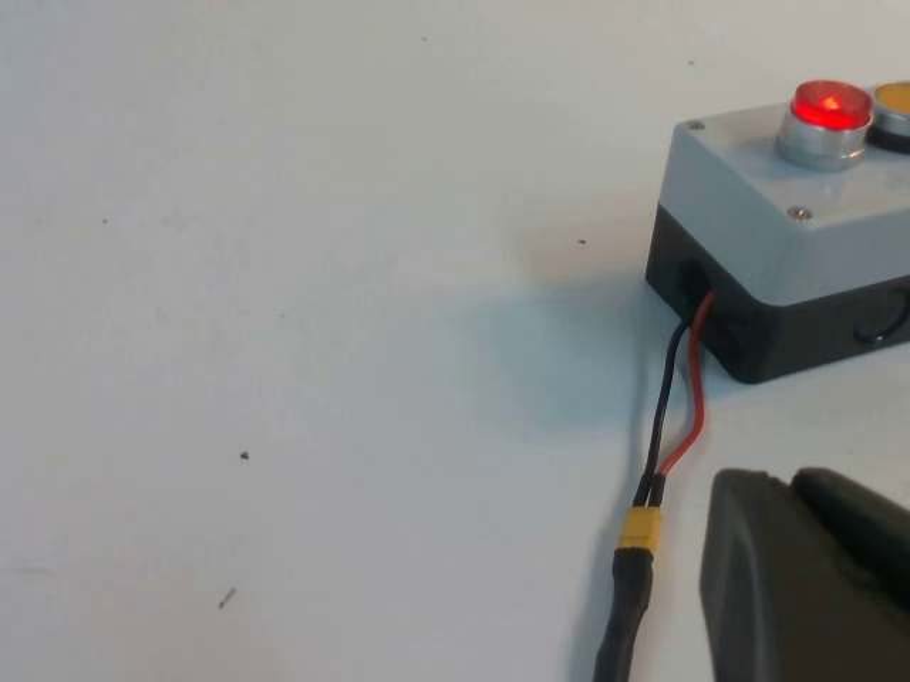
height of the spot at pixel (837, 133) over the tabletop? 8.1 centimeters
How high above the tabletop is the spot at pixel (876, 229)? 6.1 centimeters
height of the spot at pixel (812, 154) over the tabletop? 7.3 centimeters
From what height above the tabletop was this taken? 21.6 centimeters
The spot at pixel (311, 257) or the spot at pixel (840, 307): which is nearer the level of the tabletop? The spot at pixel (311, 257)
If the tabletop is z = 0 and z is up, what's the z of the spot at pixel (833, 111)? 8.7 centimeters
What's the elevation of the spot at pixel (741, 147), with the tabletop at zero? 6.9 centimeters
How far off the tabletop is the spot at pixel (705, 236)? 4.1 centimeters
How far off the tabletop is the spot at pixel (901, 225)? 6.0 centimeters
